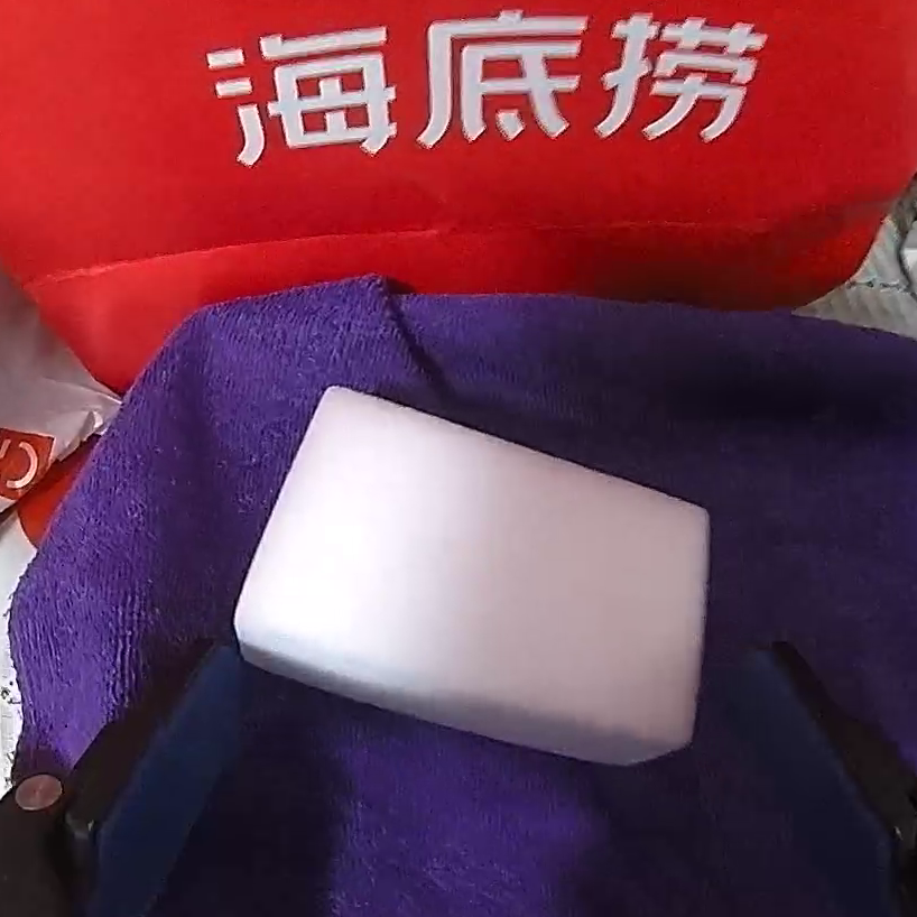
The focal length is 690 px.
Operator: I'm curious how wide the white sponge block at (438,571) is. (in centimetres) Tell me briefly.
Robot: The white sponge block at (438,571) is approximately 5 cm in width.
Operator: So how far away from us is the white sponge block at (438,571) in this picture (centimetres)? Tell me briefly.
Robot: The white sponge block at (438,571) sits 12 cm from the camera.
